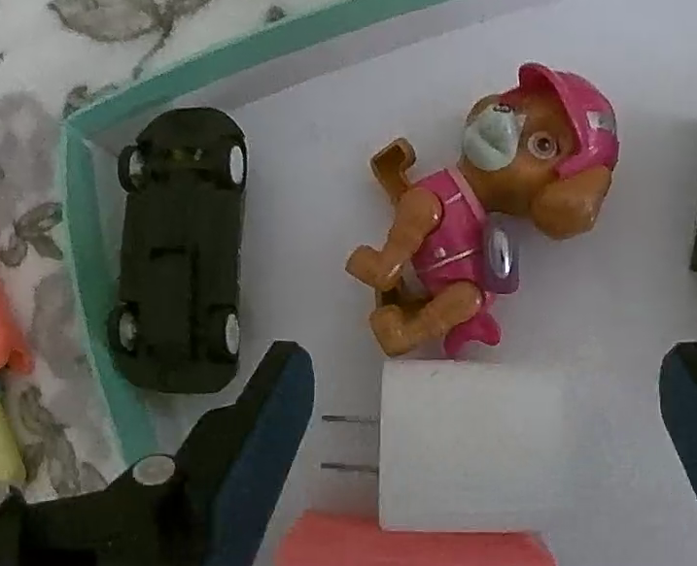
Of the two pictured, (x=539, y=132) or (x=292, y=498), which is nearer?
(x=539, y=132)

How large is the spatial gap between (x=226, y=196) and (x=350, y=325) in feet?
0.158

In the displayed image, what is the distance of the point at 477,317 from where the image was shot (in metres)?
0.146

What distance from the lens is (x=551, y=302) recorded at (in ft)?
0.518

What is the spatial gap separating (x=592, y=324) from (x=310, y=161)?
9.3 cm

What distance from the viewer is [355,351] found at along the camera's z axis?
0.165m

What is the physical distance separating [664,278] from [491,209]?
0.059m

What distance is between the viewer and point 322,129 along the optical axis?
173 mm

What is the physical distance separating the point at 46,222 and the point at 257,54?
0.095 metres

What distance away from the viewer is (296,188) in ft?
0.565

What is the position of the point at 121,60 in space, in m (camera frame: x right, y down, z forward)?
(-0.083, -0.073, 0.190)

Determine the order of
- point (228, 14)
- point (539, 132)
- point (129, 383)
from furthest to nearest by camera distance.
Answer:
point (228, 14)
point (129, 383)
point (539, 132)

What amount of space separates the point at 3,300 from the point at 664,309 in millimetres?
212

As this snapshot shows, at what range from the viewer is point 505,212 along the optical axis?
0.459 ft

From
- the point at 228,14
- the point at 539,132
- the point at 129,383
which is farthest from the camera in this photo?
the point at 228,14

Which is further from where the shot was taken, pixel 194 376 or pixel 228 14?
pixel 228 14

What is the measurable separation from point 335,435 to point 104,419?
0.249 feet

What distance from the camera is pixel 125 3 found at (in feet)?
0.631

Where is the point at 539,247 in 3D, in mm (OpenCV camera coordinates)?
(53, -10, 160)

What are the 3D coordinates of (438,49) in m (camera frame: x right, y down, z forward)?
(0.026, -0.071, 0.170)

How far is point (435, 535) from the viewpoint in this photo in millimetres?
138

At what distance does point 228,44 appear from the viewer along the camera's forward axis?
151 mm

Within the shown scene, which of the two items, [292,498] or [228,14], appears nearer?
[292,498]
